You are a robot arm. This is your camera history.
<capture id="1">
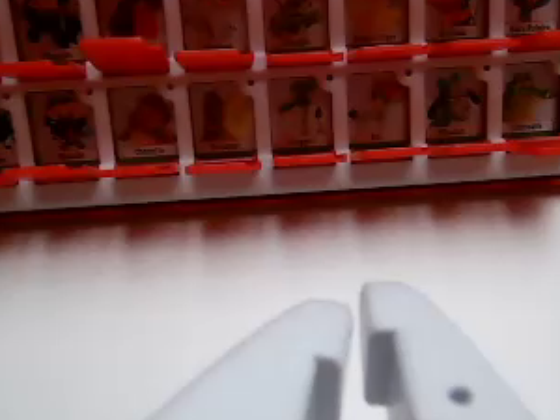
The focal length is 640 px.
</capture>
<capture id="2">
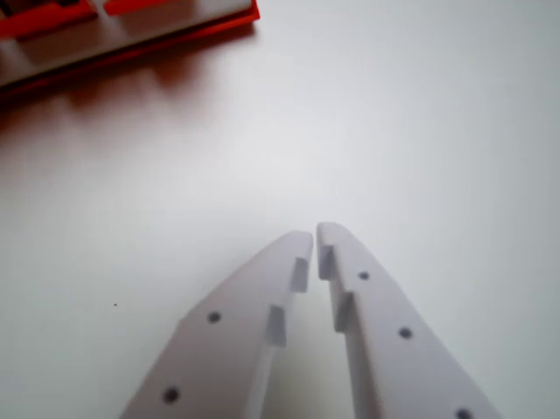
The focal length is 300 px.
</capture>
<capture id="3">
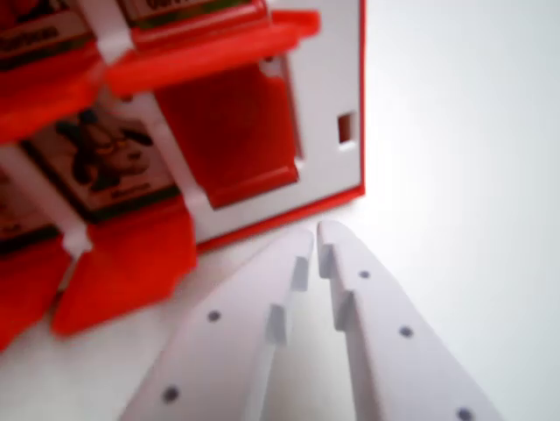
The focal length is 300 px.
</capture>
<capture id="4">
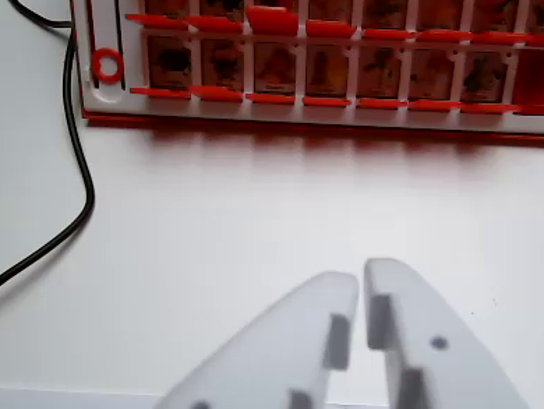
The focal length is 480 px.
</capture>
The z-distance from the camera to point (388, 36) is 0.275 m.
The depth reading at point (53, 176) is 0.294 m.
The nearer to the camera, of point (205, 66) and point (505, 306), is point (505, 306).
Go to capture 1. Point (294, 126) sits 0.261 m from the camera.
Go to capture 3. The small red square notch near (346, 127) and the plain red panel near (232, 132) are 0.031 m apart.
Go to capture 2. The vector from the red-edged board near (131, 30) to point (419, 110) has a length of 0.108 m.
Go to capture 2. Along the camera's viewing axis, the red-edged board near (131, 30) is 0.101 m out.
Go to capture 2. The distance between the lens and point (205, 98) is 0.112 m.
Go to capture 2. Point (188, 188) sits 0.106 m from the camera.
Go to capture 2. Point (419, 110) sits 0.122 m from the camera.
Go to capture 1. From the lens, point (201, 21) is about 0.251 m away.
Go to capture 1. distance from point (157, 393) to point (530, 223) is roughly 0.161 m
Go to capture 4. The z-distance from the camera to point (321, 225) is 0.270 m.
